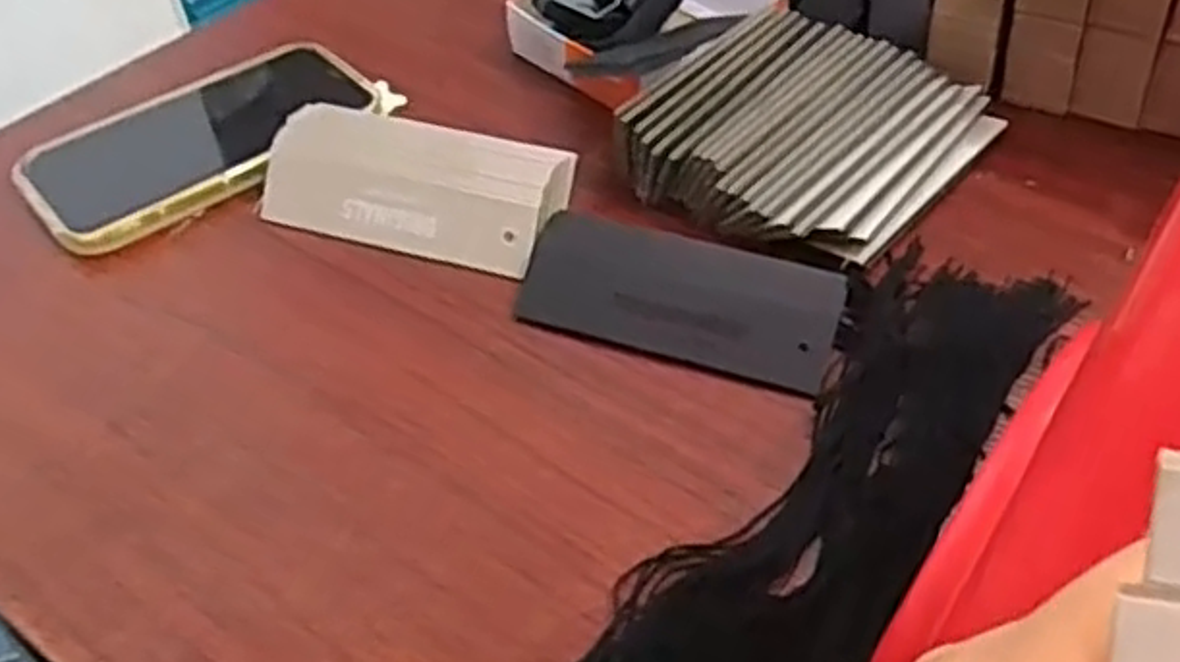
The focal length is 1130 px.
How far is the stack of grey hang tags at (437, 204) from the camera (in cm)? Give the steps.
Opposite edges: (270, 150), (565, 210)
Real size parallel to the image plane ~ 12.8 cm
Size in the image = sqrt((565 - 270)**2 + (210 - 150)**2) = 301 px
Distance = focal length * real size / size in the image = 1130 * 12.8 / 301 = 48.1 cm
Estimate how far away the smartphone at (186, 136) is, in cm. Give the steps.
Opposite edges: (42, 224), (382, 83)
Real size parallel to the image plane ~ 17.0 cm
Size in the image = sqrt((382 - 42)**2 + (224 - 83)**2) = 368 px
Distance = focal length * real size / size in the image = 1130 * 17.0 / 368 = 52.2 cm
